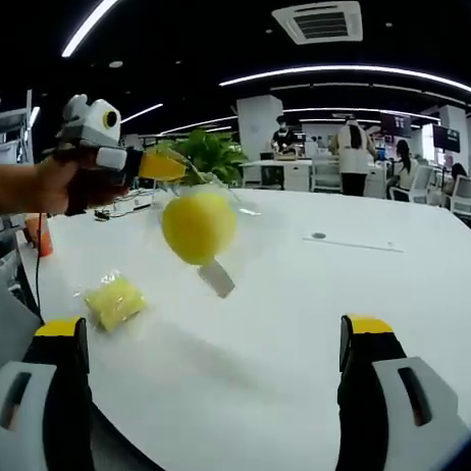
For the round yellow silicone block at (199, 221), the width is 7.6cm.
